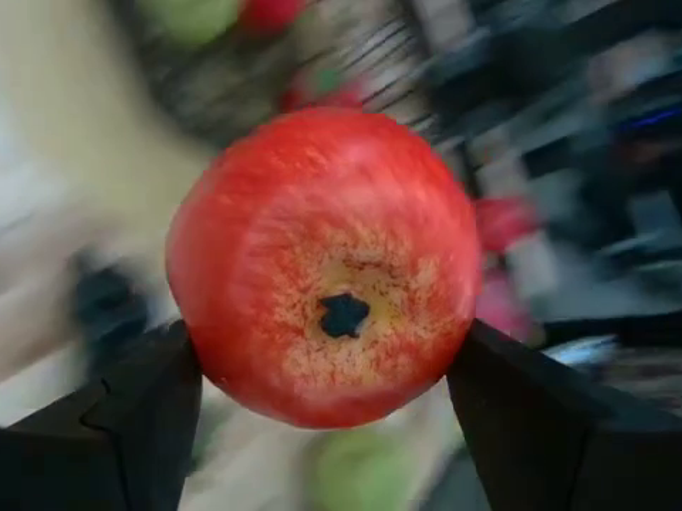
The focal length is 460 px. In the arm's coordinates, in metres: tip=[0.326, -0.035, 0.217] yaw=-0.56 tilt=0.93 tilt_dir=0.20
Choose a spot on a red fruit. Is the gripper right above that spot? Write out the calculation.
Red fruit: pixel (323, 246)
Going straight down, the gripper lands at: (318, 340)
Offset right in the picture ≈ -0.023 m
Offset up in the picture ≈ 0.015 m
Picture right, in the arm's axes = (cos(yaw), sin(yaw)) = (cos(-0.56), sin(-0.56)) = (0.847, -0.531)
Picture up, in the arm's axes = (-sin(yaw), cos(yaw)) = (0.531, 0.847)
Move = offset right × picture right + offset up × picture up = -0.023 × (0.847, -0.531) + 0.015 × (0.531, 0.847) = (-0.012, 0.025) m
Goal = tip + move = (0.326, -0.035) + (-0.012, 0.025) = (0.314, -0.010) m
Length of the move = √((-0.012)² + 0.025²) = 0.028 m
Lined up (within 0.02 m)? 0.028 ≥ 0.02, so no
